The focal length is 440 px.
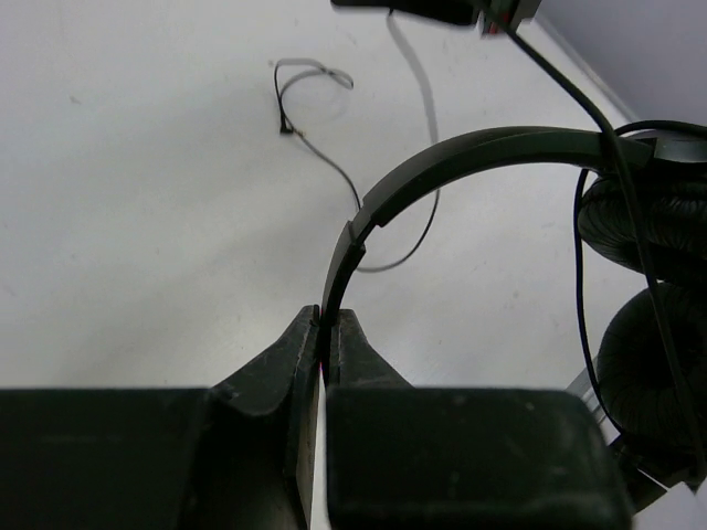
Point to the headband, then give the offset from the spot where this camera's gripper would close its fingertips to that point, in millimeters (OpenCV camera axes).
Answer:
[464,155], offset (35, -45, -41)

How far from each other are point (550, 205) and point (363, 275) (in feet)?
0.845

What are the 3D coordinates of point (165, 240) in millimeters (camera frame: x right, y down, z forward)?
(-168, -27, 403)

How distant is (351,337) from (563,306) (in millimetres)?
443

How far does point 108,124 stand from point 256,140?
144mm

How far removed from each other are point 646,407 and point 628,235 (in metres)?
0.074

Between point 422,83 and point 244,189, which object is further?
point 422,83

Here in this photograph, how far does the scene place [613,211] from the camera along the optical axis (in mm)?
136

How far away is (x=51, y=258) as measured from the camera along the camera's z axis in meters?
0.375

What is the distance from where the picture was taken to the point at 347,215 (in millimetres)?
454

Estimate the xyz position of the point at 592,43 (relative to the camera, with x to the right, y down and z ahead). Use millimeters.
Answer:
(370, -337, 641)

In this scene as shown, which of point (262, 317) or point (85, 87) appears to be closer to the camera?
point (262, 317)

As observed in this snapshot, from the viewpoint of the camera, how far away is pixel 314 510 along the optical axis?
361mm

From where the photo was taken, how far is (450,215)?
1.588 feet

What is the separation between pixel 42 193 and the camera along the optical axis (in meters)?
0.390

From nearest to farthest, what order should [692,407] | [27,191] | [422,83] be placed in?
[692,407]
[27,191]
[422,83]

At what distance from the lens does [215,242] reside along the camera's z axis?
41.4 cm

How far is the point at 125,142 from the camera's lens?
0.423m
